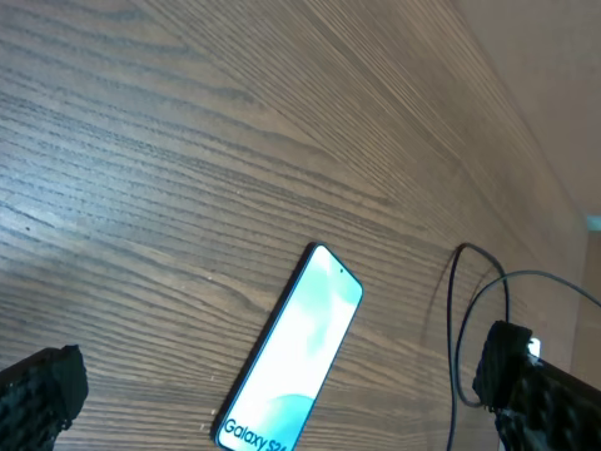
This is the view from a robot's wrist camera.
**Tell me the distance between the surface at x=294, y=49 and the surface at x=418, y=129. No need to be exact.**
roughly 7 in

**distance from camera to the surface at x=41, y=236? No need to be exact.**
roughly 7 in

**does the surface at x=99, y=256 sit closer to the lens than the surface at x=476, y=118 does**
yep

**Can you see whether the surface at x=363, y=34 or the surface at x=294, y=49 is farther from the camera?**
the surface at x=363, y=34

**Can you tell if the surface at x=418, y=129 is more than 9 in away from the camera?**
yep

